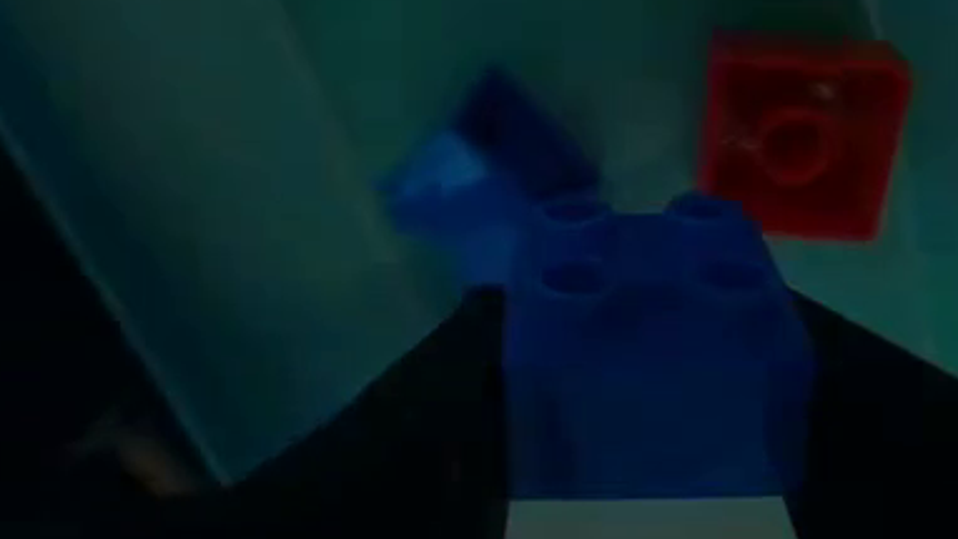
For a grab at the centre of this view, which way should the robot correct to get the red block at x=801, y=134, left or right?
right
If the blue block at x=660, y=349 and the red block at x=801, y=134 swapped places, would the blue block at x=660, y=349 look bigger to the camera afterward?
no
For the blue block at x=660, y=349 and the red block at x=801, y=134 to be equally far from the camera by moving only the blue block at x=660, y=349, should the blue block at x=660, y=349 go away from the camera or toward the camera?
away from the camera
